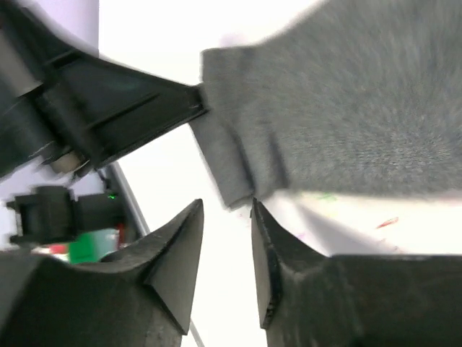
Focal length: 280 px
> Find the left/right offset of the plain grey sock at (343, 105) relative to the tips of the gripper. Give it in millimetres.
55 mm to the right.
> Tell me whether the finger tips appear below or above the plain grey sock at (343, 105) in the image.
Below.
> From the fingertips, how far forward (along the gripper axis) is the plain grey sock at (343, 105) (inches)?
1.1 in.
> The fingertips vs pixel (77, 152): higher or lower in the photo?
Lower.
